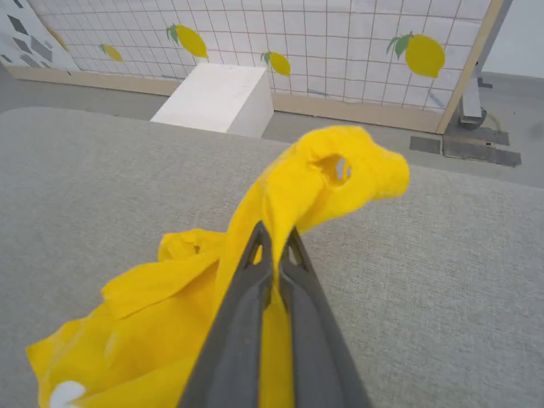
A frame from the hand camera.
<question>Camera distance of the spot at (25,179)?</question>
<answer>30.3 centimeters</answer>
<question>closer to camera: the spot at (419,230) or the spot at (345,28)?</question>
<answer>The spot at (419,230)</answer>
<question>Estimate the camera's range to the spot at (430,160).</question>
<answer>69.8 centimeters</answer>
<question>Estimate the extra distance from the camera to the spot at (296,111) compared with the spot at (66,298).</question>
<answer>63.8 centimeters</answer>
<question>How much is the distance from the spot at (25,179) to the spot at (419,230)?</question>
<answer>40.7 centimeters</answer>
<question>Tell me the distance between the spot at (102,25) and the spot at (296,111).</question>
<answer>65.4 centimeters</answer>
